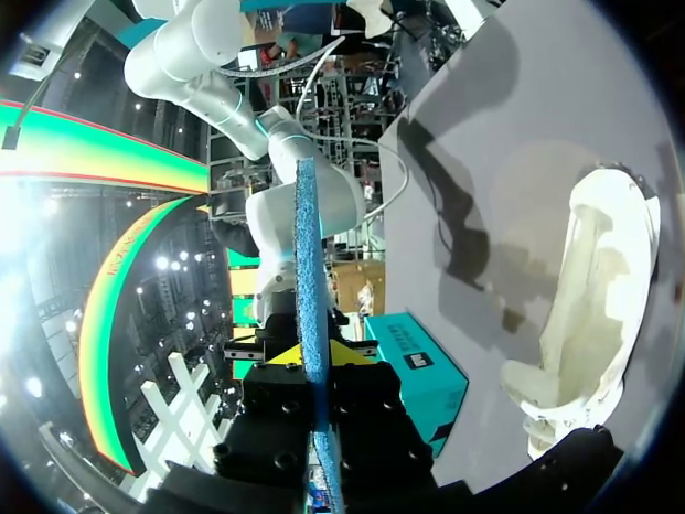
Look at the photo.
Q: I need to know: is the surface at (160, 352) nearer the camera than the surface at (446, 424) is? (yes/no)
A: No
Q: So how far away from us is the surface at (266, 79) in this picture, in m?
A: 2.01 m
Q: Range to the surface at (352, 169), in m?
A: 2.16 m
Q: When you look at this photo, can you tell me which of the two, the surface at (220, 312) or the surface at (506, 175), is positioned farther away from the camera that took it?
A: The surface at (220, 312)
